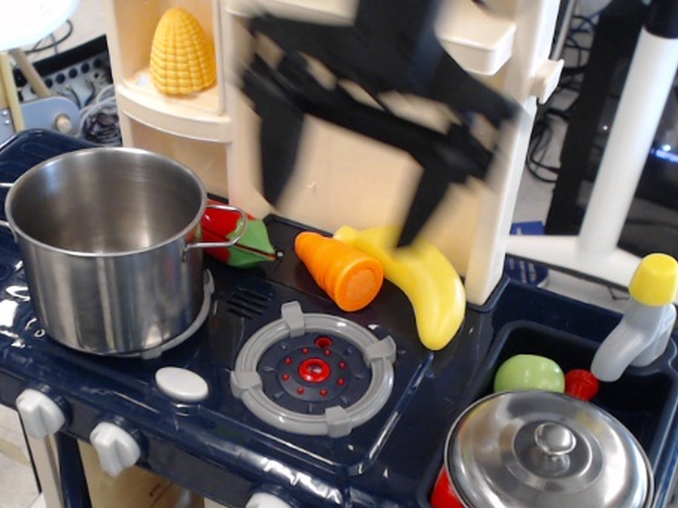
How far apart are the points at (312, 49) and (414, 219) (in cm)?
7.3
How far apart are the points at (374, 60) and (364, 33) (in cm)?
1.0
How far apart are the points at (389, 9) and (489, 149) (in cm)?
6.3
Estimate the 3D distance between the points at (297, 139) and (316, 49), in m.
0.044
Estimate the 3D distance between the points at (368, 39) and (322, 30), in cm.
3.1
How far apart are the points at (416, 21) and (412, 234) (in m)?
0.083
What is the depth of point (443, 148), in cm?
32.1
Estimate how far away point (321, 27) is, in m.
0.330
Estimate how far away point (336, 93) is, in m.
0.337
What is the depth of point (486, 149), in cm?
32.7
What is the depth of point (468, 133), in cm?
32.3
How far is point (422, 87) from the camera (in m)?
0.317
